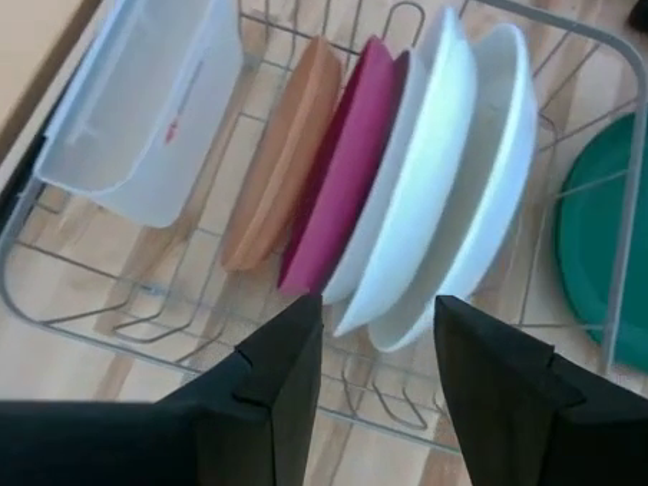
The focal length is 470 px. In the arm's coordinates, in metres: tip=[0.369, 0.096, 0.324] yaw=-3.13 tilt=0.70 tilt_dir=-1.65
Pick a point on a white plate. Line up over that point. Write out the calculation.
White plate: pixel (445, 53)
Going straight down, the gripper lands at: (324, 380)
Gap right in the image ≈ 0.052 m
Gap up in the image ≈ 0.152 m
Image right, in the arm's axes = (cos(yaw), sin(yaw)) = (cos(-3.13), sin(-3.13)) = (-1.000, -0.012)
Image up, in the arm's axes = (-sin(yaw), cos(yaw)) = (0.012, -1.000)
Move = gap right · image right + gap up · image up = 0.052 · (-1.000, -0.012) + 0.152 · (0.012, -1.000) = (-0.050, -0.153) m
Goal = tip + move = (0.369, 0.096) + (-0.050, -0.153) = (0.319, -0.057) m
Distance to move = √((-0.050)² + (-0.153)²) = 0.161 m
Lined up before the move (within 0.02 m)? 0.161 ≥ 0.02, so no
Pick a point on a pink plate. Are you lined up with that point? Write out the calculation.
Pink plate: pixel (343, 172)
Going straight down, the gripper lands at: (324, 380)
Gap right in the image ≈ 0.002 m
Gap up in the image ≈ 0.101 m
Image right, in the arm's axes = (cos(yaw), sin(yaw)) = (cos(-3.13), sin(-3.13)) = (-1.000, -0.012)
Image up, in the arm's axes = (-sin(yaw), cos(yaw)) = (0.012, -1.000)
Move = gap right · image right + gap up · image up = 0.002 · (-1.000, -0.012) + 0.101 · (0.012, -1.000) = (-0.001, -0.101) m
Goal = tip + move = (0.369, 0.096) + (-0.001, -0.101) = (0.368, -0.005) m
Distance to move = √((-0.001)² + (-0.101)²) = 0.101 m
Lined up (within 0.02 m)? 0.101 ≥ 0.02, so no
